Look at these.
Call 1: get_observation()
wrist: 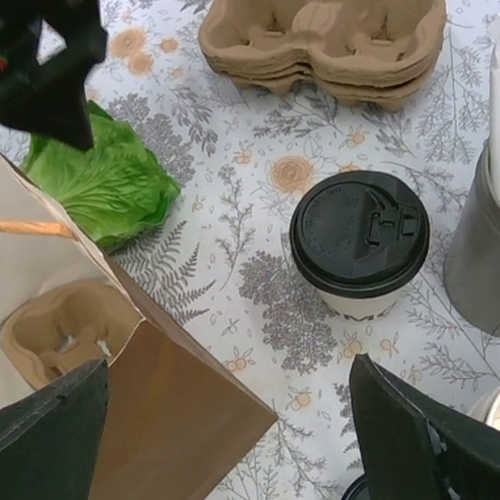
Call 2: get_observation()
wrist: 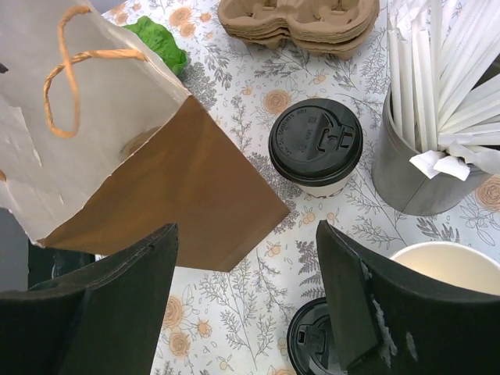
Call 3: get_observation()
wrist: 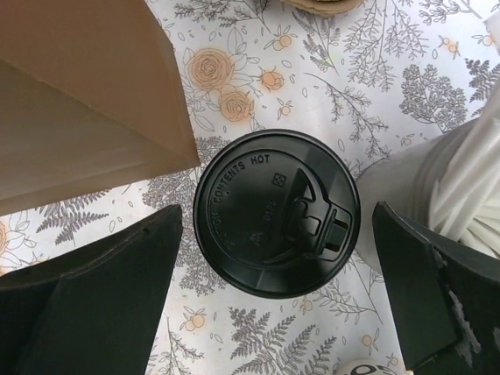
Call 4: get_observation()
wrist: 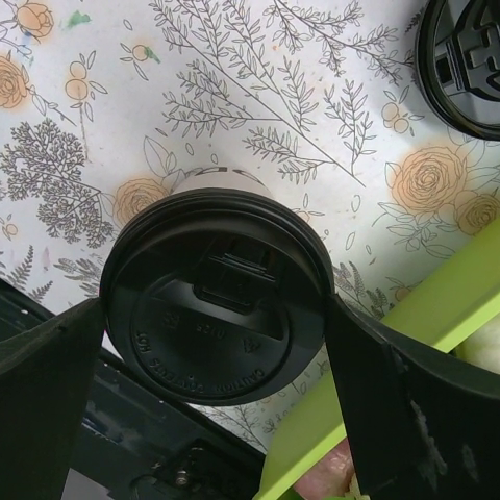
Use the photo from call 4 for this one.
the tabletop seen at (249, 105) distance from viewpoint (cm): 23
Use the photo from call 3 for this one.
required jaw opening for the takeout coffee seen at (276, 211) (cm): 8
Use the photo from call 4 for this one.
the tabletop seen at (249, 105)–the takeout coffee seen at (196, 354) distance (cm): 14
